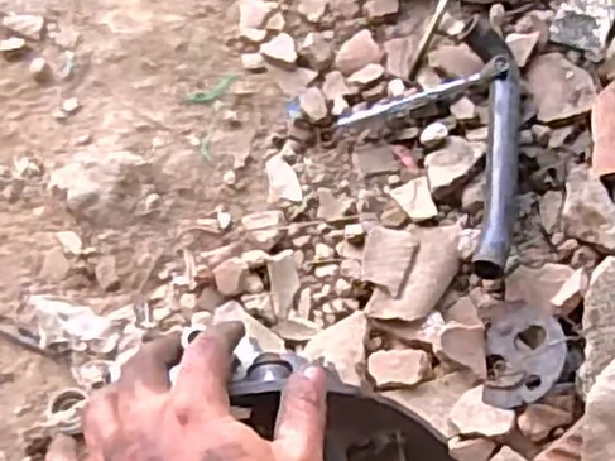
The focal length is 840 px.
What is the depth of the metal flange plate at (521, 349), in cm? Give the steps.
Edges: (520, 301), (520, 409)
Real size ≈ 7.4 cm
Apparent size = 409 - 301 = 108 px
Distance from the camera = focal length · real size / apparent size = 840 · 7.4 / 108 = 57.6 cm
